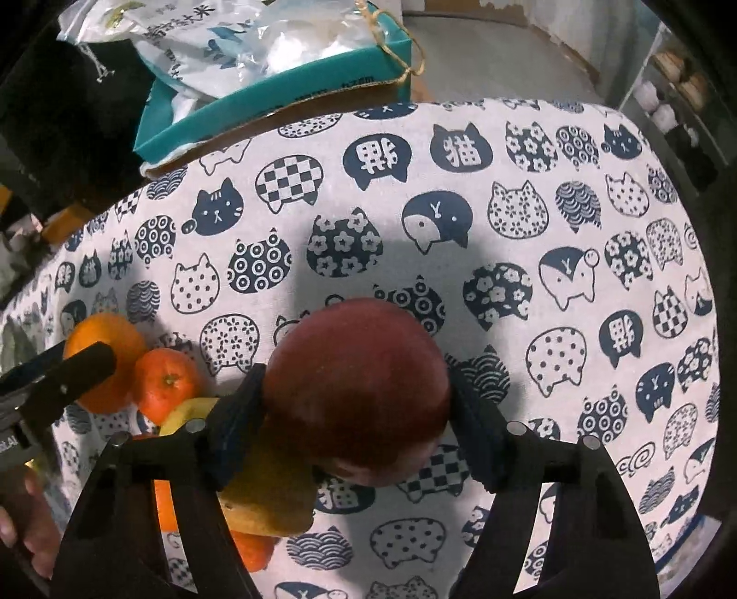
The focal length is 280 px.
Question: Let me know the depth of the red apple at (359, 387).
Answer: 8.0 cm

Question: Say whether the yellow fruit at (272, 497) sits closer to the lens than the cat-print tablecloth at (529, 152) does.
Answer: yes

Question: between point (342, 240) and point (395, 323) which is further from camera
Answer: point (342, 240)

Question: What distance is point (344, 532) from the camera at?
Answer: 11.9 cm

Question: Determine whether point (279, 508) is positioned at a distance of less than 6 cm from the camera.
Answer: no

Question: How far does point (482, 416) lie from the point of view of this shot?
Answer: 7.8 cm

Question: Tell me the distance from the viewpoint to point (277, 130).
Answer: 15.6 cm

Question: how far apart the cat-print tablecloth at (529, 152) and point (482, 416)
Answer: 15.8 cm

